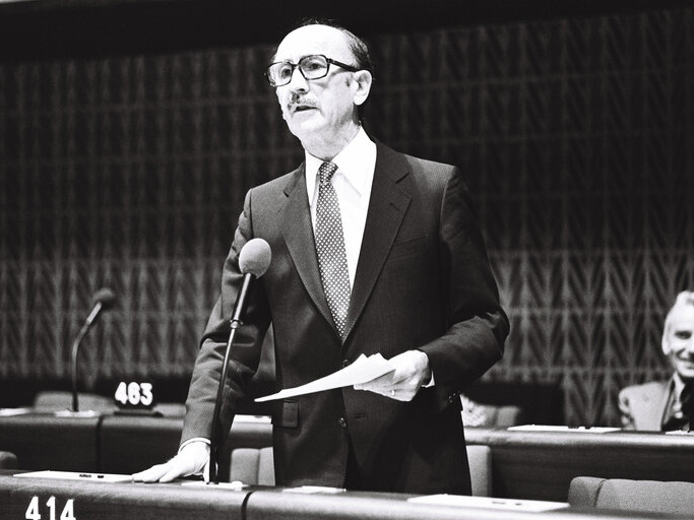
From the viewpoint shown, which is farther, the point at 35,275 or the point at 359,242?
the point at 35,275

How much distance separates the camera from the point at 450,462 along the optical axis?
443 centimetres

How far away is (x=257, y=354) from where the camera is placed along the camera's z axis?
4.70 meters

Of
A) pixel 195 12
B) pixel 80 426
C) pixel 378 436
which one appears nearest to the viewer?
pixel 378 436

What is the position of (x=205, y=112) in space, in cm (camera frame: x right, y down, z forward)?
(-90, -95, 1392)

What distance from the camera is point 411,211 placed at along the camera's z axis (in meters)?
4.57

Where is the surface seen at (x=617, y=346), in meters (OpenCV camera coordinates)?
(1.51, 0.48, 12.13)

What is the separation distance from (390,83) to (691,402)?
6.34m

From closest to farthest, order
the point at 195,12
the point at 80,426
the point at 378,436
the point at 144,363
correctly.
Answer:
the point at 378,436 → the point at 80,426 → the point at 195,12 → the point at 144,363

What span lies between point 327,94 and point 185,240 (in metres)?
9.46

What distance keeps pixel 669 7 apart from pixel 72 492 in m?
8.05

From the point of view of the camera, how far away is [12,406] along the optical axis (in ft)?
45.3

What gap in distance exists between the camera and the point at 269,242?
4.70 metres

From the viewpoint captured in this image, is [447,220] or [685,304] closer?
[447,220]

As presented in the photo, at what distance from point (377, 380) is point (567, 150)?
8478 mm

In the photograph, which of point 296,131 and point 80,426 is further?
point 80,426

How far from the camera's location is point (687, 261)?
38.9ft

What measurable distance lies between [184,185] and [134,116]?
24.9 inches

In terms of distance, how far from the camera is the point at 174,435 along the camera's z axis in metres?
8.24

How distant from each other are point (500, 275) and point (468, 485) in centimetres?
814

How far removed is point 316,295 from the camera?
4492 mm

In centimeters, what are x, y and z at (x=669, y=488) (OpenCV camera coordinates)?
(67, 48, 454)

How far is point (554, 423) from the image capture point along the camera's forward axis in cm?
1164
